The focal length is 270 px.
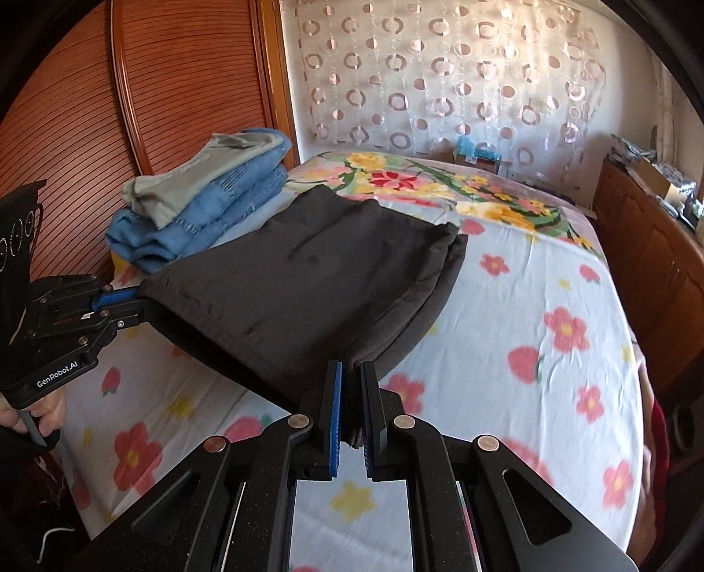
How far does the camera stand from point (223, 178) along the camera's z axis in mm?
302

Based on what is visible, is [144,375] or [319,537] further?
[144,375]

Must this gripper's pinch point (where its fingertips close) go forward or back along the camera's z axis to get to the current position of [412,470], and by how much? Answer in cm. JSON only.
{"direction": "back", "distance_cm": 6.4}

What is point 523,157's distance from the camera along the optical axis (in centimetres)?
136.2

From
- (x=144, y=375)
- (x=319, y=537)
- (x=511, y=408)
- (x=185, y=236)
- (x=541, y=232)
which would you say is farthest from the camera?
(x=541, y=232)

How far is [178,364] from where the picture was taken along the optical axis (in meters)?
0.21

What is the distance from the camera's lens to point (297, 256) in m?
0.24

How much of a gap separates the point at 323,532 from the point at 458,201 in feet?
3.33

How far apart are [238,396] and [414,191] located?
38.26 inches

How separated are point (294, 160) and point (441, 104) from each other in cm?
125.3

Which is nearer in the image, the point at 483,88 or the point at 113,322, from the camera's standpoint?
the point at 113,322

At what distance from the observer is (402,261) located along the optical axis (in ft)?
0.78

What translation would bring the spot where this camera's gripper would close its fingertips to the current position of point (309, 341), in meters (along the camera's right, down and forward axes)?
(-0.025, -0.014, 0.040)

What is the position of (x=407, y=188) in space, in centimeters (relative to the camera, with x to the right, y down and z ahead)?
(22.2, -43.8, 97.5)

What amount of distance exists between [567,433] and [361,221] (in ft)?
0.91

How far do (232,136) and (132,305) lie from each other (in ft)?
1.08

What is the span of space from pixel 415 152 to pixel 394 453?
2.04 metres

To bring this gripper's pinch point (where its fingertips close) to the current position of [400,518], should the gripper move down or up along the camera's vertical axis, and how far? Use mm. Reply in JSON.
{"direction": "down", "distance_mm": 92}

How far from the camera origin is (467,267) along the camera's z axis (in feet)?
0.88

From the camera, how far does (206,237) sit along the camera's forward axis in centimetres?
29.7

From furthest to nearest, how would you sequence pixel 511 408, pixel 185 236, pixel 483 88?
pixel 483 88 > pixel 185 236 > pixel 511 408

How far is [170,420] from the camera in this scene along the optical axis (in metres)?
0.17

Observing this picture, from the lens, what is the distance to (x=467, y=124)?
1.42 metres

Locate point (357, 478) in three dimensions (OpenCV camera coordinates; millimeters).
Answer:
(6, 109, 148)

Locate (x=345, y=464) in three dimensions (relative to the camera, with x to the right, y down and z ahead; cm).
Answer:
(-0.2, 10.1, 15.5)

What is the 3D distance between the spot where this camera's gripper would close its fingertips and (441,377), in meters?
0.09
